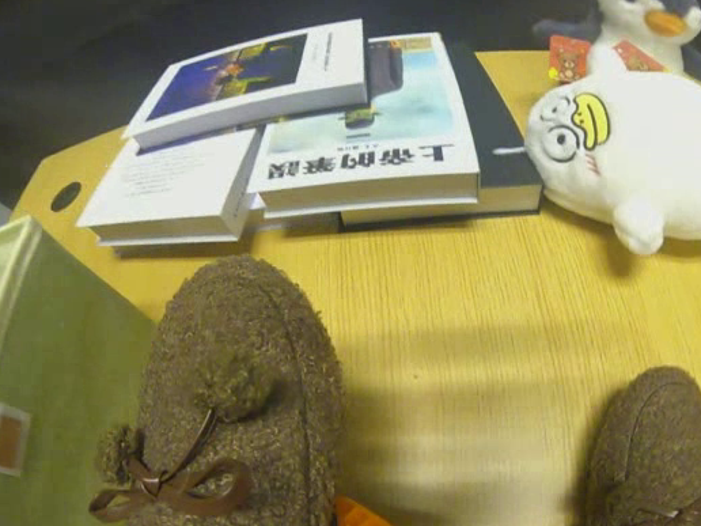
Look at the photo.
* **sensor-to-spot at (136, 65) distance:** 552 mm
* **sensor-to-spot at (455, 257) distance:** 327 mm
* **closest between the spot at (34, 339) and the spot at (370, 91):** The spot at (34, 339)
